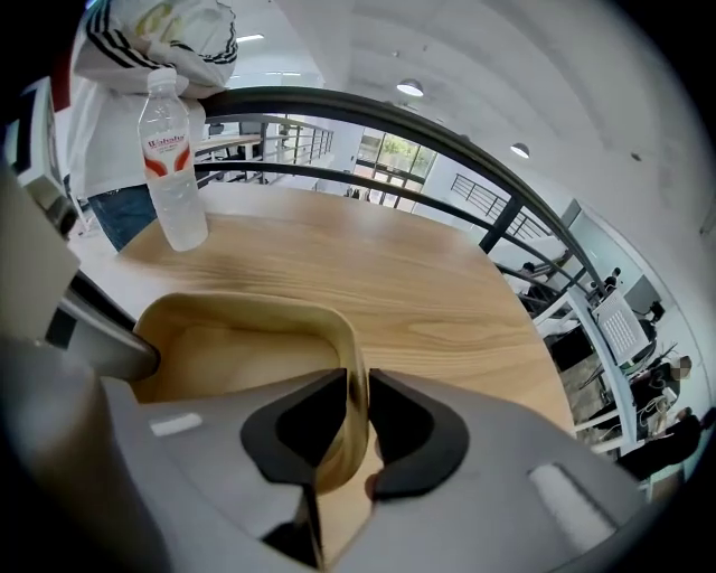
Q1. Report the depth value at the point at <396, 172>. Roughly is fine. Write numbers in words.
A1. Five thousand six hundred sixty-seven millimetres

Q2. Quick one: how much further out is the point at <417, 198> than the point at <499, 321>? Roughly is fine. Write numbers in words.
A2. Two hundred eighty-eight millimetres

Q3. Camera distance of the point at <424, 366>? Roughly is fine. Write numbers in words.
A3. One hundred sixty-three millimetres

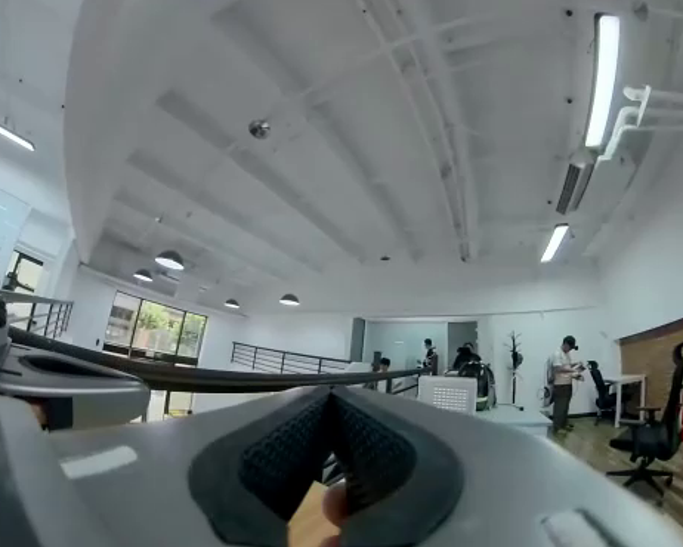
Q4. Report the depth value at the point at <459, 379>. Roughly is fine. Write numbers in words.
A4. One thousand three hundred forty-three millimetres

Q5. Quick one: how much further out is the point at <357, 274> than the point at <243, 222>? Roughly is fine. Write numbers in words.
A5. One thousand six hundred twenty-nine millimetres

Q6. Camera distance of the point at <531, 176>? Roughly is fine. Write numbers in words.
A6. Two thousand one hundred twenty-two millimetres

